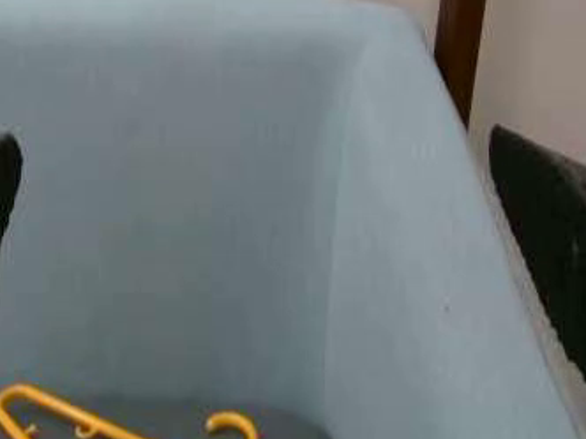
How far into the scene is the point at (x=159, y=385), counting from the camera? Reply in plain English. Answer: In camera coordinates, the point at (x=159, y=385) has a depth of 13.2 inches.
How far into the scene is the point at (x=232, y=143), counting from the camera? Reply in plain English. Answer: In camera coordinates, the point at (x=232, y=143) has a depth of 11.8 inches.
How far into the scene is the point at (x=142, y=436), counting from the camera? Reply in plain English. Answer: In camera coordinates, the point at (x=142, y=436) has a depth of 13.1 inches.
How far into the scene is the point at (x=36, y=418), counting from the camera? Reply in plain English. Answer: In camera coordinates, the point at (x=36, y=418) has a depth of 12.8 inches.
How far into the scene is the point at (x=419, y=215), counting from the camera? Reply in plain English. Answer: In camera coordinates, the point at (x=419, y=215) has a depth of 10.4 inches.
